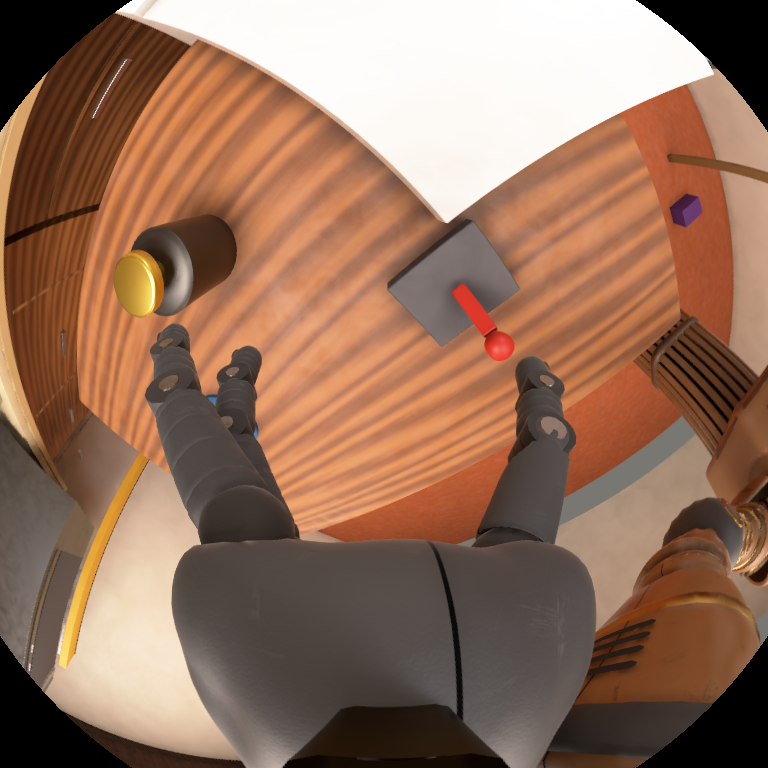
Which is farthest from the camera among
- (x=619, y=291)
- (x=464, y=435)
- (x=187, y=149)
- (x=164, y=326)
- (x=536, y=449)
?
(x=464, y=435)

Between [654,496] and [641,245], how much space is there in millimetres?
3730

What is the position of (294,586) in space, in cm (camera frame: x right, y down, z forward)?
(-1.1, 2.5, 2.7)

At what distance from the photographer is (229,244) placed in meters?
0.235

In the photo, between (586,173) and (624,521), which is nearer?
(586,173)

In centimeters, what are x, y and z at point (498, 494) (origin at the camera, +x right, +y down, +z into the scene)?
(3.4, 3.3, 7.2)

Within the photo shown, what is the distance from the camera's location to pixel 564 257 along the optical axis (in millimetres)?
250

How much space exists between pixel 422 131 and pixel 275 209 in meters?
0.162

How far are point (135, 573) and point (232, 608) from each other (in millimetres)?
2405

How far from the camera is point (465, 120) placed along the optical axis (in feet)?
0.482

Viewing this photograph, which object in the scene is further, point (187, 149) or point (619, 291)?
point (619, 291)

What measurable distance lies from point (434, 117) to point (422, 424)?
0.382m

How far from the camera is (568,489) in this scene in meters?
2.170

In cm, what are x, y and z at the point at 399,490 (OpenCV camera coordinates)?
(3.1, 21.3, 52.6)

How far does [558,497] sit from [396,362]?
287mm

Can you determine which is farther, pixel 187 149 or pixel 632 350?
pixel 632 350

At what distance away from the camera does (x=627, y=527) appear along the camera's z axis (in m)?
2.059

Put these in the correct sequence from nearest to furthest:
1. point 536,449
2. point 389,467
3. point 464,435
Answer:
point 536,449, point 464,435, point 389,467

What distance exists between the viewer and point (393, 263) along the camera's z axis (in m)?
0.268

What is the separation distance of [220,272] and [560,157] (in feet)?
1.250

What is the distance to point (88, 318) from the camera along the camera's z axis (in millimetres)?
280

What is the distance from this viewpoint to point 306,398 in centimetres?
38.1

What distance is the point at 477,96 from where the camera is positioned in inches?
5.13
